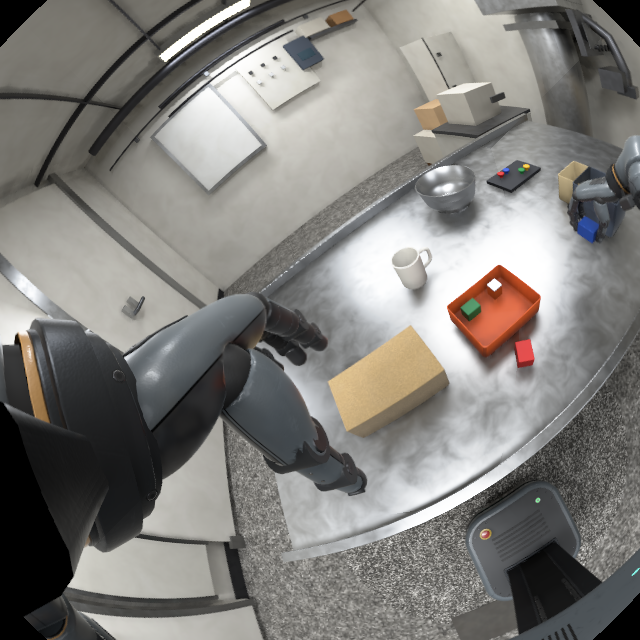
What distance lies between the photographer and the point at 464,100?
111.3cm

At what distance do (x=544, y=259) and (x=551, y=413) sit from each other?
38.3 cm

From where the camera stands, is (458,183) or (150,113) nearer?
(458,183)

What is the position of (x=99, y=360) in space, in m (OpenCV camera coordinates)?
(-0.051, 0.009, 0.043)

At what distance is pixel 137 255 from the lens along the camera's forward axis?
221.0cm

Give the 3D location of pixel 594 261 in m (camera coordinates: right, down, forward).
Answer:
(0.678, -0.144, 0.346)

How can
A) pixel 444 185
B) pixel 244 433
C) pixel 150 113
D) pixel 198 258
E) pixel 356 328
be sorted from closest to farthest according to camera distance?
pixel 244 433
pixel 356 328
pixel 444 185
pixel 150 113
pixel 198 258

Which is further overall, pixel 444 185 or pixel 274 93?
pixel 274 93

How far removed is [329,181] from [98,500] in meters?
3.789

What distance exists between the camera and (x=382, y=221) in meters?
0.918

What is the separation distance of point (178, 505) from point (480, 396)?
1766mm

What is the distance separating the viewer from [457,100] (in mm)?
1169

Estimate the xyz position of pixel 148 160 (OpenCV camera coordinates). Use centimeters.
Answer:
(-223.2, -207.6, 229.9)

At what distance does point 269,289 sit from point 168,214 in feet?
9.598

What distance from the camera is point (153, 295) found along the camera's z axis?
2.200 meters

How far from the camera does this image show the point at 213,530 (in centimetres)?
119.3

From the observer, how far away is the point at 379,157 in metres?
3.144

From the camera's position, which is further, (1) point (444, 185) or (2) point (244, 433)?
(1) point (444, 185)

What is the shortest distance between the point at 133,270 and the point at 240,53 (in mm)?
2946

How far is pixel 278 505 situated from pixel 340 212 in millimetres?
3222

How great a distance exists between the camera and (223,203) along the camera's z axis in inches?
119.35

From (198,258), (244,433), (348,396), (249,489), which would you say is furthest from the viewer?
(198,258)

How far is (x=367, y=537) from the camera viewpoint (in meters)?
0.333
